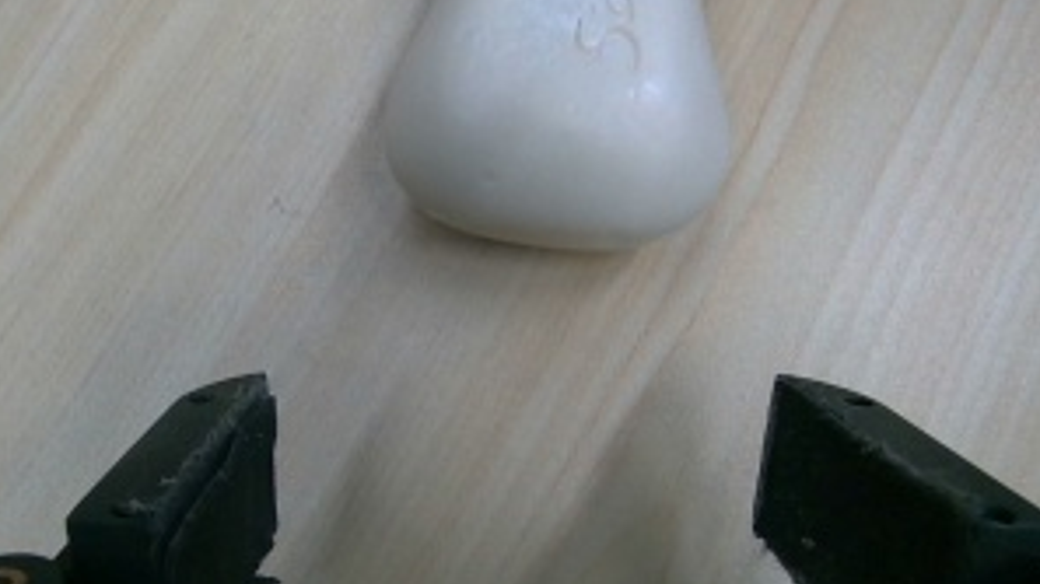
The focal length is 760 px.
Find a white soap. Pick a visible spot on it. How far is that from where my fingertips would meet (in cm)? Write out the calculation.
Where the fingertips would meet: at (516, 428), depth ≈ 11.4 cm
White soap: at (558, 106), depth ≈ 10.5 cm
Forward = object depth - fingertip depth = 10.5 - 11.4 = -0.9 cm
Right of the fingertips ≈ 0.5 cm
Down from the fingertips ≈ -4.5 cm
Total distance = √(forward² + right² + down²) = √((-0.9)² + 0.5² + (-4.5)²) = 4.6 cm
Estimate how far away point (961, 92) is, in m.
0.137
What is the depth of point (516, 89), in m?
0.105
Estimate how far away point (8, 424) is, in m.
0.131
